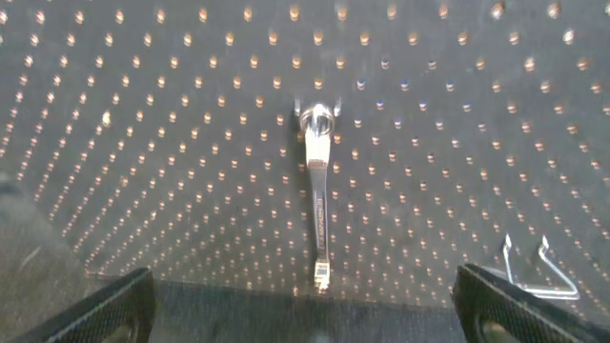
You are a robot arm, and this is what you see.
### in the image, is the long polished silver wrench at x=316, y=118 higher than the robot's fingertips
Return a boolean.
True

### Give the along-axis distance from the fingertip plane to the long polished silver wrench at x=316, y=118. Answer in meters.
0.123

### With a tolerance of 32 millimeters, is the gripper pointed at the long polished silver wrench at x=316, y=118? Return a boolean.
True

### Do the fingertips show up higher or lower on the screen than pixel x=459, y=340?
Higher

